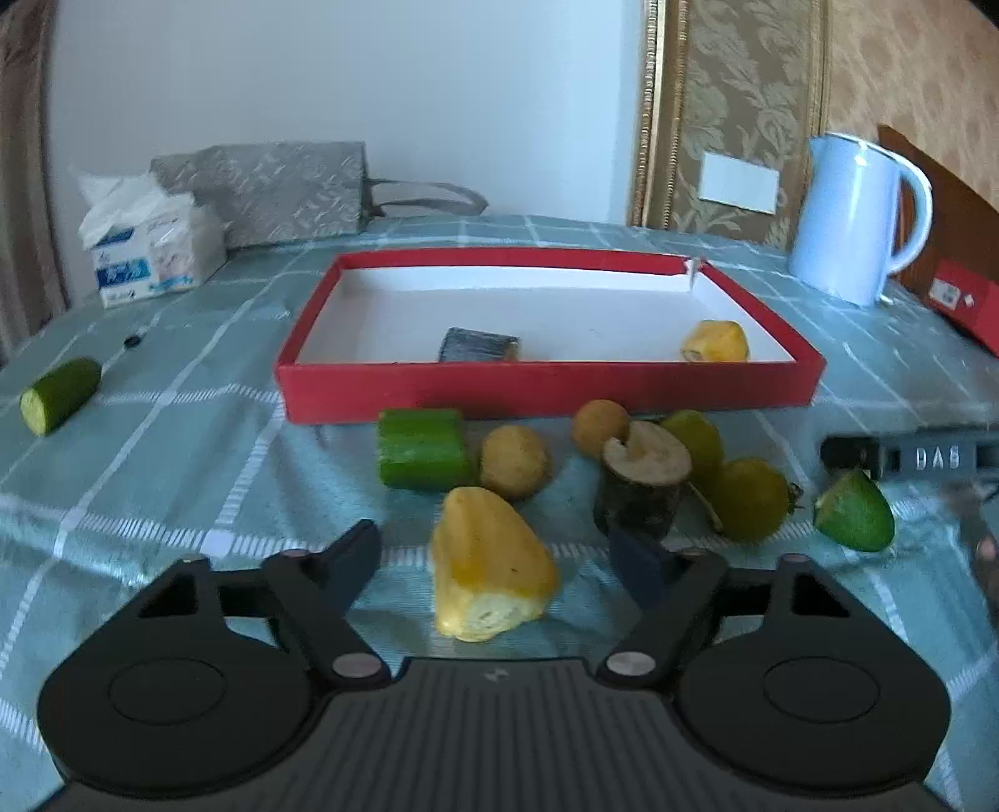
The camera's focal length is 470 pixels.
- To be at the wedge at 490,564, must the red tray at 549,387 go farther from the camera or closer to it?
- Closer.
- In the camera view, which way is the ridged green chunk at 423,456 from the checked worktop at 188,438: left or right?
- Right.
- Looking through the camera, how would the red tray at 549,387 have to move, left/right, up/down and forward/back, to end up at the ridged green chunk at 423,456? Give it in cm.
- 5.2 cm to the left, 2.8 cm down, 5.0 cm back.
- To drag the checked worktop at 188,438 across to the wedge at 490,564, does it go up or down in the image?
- Down.
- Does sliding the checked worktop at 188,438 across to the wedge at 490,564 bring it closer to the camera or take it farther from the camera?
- Closer.
